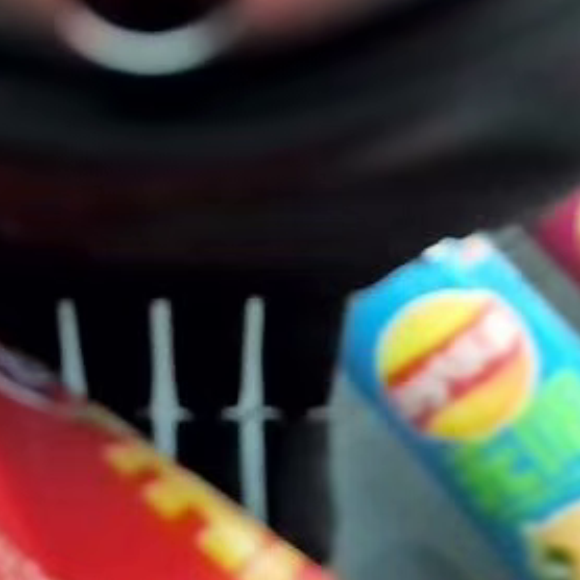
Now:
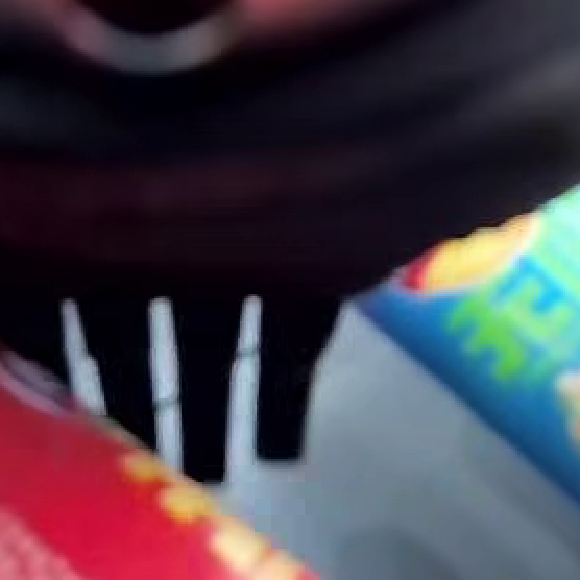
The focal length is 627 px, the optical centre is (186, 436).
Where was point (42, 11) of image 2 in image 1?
on the gripper
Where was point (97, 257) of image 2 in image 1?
on the gripper
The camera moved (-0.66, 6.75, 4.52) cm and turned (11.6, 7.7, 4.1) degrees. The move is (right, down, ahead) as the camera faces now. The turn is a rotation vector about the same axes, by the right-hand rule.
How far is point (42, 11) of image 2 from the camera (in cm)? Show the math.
In image 1: it moves with the camera, so can't triangulate
Estimated depth ≈ 4.4 cm
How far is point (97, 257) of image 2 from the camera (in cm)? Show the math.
In image 1: it moves with the camera, so can't triangulate
Estimated depth ≈ 5.9 cm
